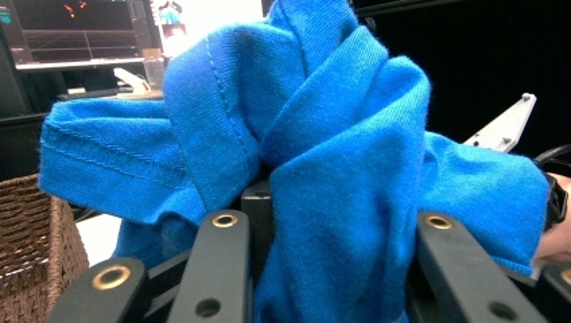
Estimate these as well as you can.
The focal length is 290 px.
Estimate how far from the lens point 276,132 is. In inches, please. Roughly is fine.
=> 3 in
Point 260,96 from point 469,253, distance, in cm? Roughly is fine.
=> 6 cm
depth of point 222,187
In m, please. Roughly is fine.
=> 0.08 m
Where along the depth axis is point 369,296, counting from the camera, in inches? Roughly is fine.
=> 3 in
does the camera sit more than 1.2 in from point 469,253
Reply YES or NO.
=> YES
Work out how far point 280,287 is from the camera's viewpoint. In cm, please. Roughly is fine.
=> 8 cm
